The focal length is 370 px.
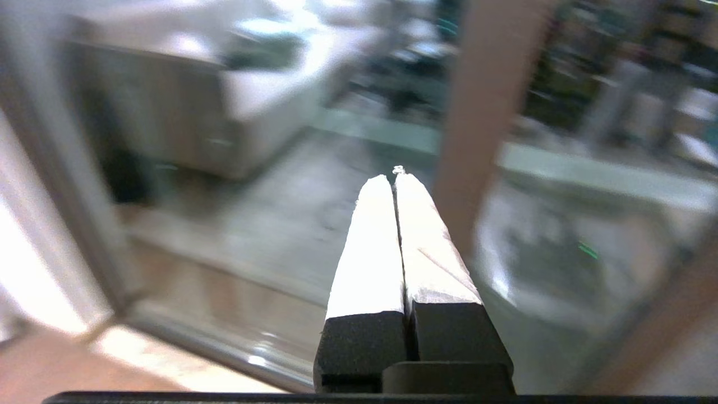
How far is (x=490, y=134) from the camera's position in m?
0.476

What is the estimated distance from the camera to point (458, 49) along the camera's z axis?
41.1 cm

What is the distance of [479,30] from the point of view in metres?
0.393

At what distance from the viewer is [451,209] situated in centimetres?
55.5

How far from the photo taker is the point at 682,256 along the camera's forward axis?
0.529 meters

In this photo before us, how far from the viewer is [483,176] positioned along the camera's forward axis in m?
0.519

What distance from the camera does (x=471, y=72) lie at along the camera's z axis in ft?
1.382

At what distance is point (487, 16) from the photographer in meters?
0.384

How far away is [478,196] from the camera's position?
1.768ft
